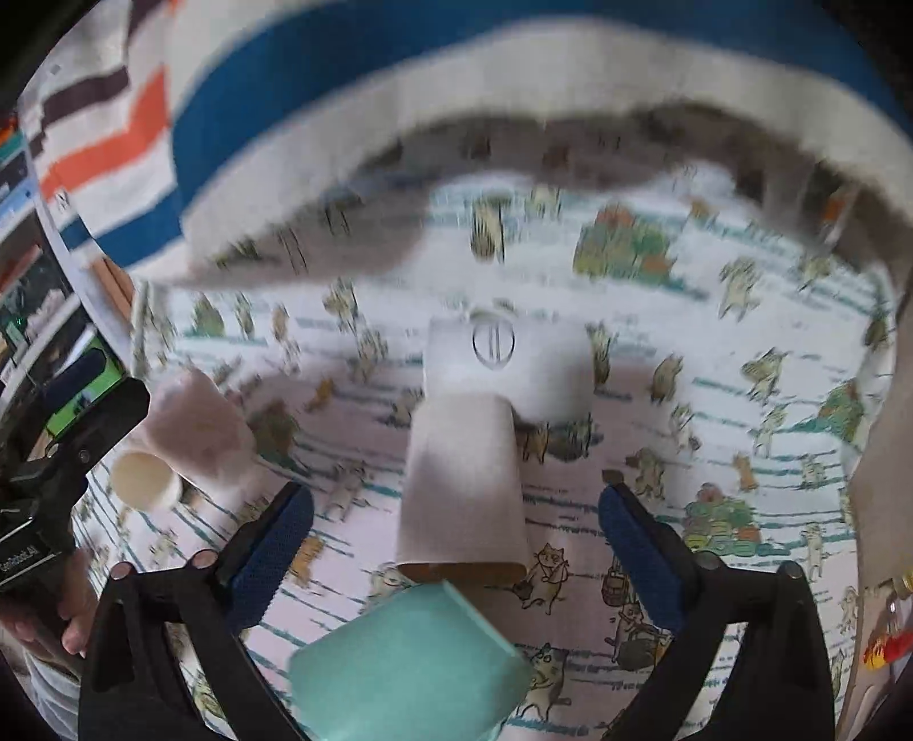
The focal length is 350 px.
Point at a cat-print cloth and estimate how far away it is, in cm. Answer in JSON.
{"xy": [714, 411], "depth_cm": 24.5}
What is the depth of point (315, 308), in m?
0.339
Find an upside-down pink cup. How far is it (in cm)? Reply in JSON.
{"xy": [194, 425], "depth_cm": 21.2}
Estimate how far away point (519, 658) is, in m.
0.108
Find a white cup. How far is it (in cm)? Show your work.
Pixel: (508, 365)
Edges: (423, 355), (594, 377)
Size in pixels = sqrt((594 - 423)^2 + (377 - 355)^2) = 172 px
True size ≈ 11.2 cm
Depth = focal length * true size / size in pixels = 350 * 11.2 / 172 = 22.8 cm
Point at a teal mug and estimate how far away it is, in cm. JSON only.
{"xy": [408, 667], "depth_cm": 10.0}
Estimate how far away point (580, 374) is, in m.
0.214
